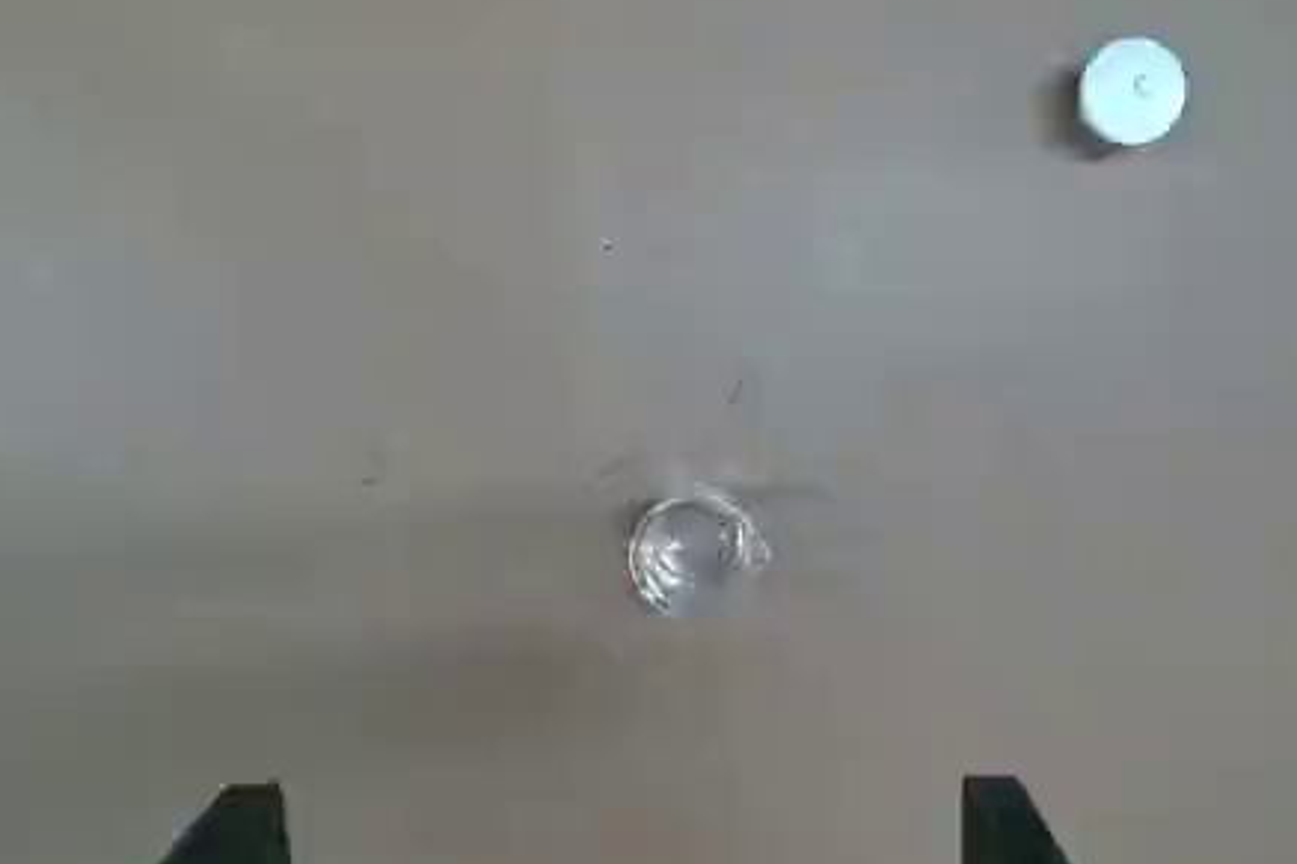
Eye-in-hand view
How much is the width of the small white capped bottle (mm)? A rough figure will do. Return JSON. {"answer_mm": 54}
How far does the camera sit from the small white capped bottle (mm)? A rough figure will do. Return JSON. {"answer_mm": 557}
